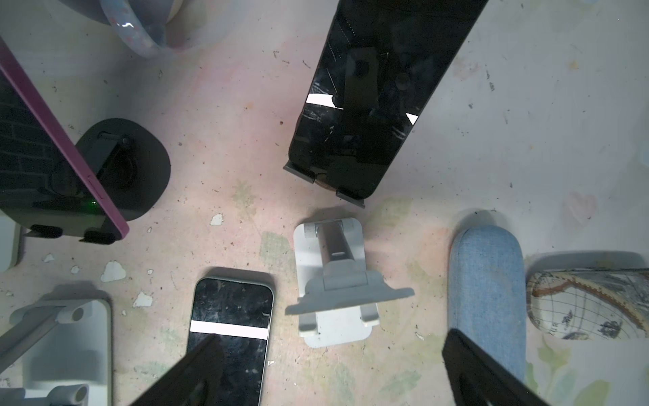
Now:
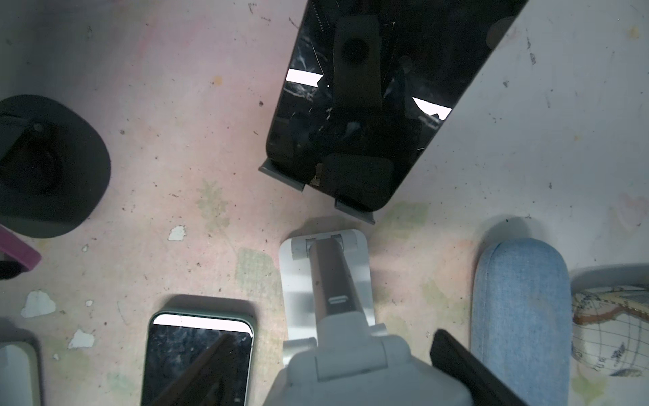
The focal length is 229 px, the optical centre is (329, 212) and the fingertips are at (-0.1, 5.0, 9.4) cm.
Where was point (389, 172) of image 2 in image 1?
[375, 168]
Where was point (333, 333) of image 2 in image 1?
[334, 269]
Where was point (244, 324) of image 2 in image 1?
[267, 289]
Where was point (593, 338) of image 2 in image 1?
[546, 307]
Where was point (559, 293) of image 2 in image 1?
[514, 267]
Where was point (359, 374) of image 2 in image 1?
[350, 287]
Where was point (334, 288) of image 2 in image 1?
[335, 247]
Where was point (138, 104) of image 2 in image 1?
[192, 124]
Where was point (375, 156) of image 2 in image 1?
[365, 155]
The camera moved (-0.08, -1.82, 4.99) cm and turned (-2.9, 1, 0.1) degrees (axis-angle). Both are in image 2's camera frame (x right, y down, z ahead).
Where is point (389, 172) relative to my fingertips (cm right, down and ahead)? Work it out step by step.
In image 1: (375, 168)
Lens distortion: small
Corrected for the turn = (375, 168) rotated by (2.9, -1, -0.1) degrees = (371, 156)
Shift in x = 371 − 389 = -18 px
Pixels from centre = 371 − 329 = 42 px
Depth = (focal length × move right − pixels from centre × move ahead) / shift = (229 × (-0.08) − 42 × 4.99) / (-18) = (-18.32 − 209.58) / (-18) = -227.9 / (-18) = 12.7 cm
Right of the camera = (x − centre x) × depth / focal length = (389 − 329) × 12.7 / 229 = 3.3 cm
Down from the camera = (y − centre y) × depth / focal length = (172 − 212) × 12.7 / 229 = -2.2 cm
Offset = (right, down, depth) − fingertips = (3.3, -2.2, 12.7) − (-0.1, 5.0, 9.4) = (3.4, -7.2, 3.3) cm
Between the fingers? no
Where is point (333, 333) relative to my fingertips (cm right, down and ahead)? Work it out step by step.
In image 1: (334, 269)
Lens distortion: small
Corrected for the turn = (334, 269) rotated by (2.9, -1, -0.1) degrees = (330, 257)
Shift in y = 257 − 333 = -76 px
Pixels from centre = 257 − 212 = 45 px
Depth = (focal length × move down − pixels from centre × move ahead) / shift = (229 × (-1.82) − 45 × 4.99) / (-76) = (-416.78 − 224.55) / (-76) = -641.33 / (-76) = 8.4 cm
Right of the camera ≈ 0.1 cm
Down from the camera ≈ 4.2 cm
Offset = (right, down, depth) − fingertips = (0.1, 4.2, 8.4) − (-0.1, 5.0, 9.4) = (0.2, -0.8, -1.0) cm
Between the fingers? maybe
